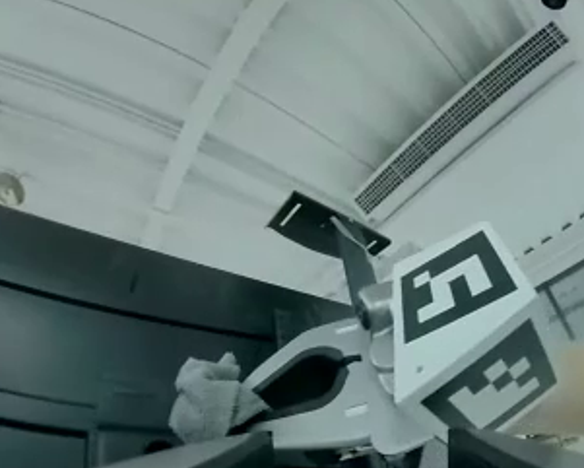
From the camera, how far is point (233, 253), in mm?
It's 2321 millimetres away.
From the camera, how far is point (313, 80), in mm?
It's 1433 millimetres away.
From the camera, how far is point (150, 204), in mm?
It's 1885 millimetres away.
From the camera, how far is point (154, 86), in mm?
It's 1398 millimetres away.
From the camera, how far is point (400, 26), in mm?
It's 1229 millimetres away.
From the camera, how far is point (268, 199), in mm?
It's 1984 millimetres away.
